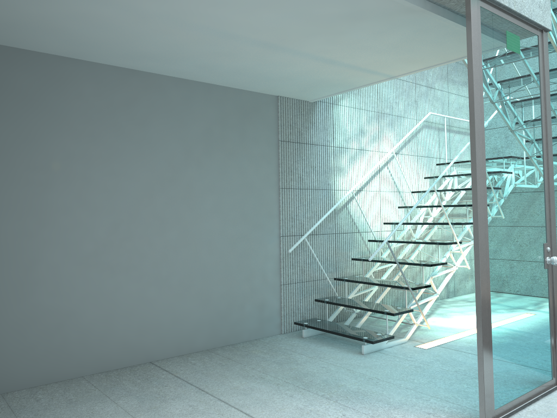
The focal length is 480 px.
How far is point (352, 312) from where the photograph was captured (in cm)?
429

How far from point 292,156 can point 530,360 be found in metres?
2.36

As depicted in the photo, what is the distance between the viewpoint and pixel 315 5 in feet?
7.69

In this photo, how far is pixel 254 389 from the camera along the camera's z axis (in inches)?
108

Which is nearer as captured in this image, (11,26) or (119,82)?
(11,26)

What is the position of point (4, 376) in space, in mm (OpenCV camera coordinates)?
(-1559, 1049, 2739)

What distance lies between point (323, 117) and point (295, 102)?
0.35 meters

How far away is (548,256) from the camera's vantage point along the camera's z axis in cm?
273

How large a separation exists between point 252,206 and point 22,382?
1.94m

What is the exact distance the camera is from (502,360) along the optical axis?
2354 mm

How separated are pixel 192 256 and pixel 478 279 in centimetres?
202

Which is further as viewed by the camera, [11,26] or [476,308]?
[11,26]

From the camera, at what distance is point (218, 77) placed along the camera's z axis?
3525 millimetres

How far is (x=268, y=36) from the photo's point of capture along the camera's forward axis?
2.75 m

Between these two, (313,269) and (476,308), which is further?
(313,269)

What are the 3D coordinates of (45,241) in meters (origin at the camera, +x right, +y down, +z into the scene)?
(-1.40, 0.30, 2.91)

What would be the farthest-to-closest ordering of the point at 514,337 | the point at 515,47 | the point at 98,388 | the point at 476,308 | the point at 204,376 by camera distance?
the point at 204,376
the point at 98,388
the point at 515,47
the point at 514,337
the point at 476,308

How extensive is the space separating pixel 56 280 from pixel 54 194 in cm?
52

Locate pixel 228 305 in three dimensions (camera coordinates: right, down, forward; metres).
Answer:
(-0.39, 0.87, 3.70)

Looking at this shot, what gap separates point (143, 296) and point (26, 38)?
5.73 ft

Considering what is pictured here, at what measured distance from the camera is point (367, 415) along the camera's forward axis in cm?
237

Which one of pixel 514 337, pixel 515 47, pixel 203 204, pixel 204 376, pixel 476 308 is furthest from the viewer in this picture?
pixel 203 204

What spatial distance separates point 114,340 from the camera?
10.3ft
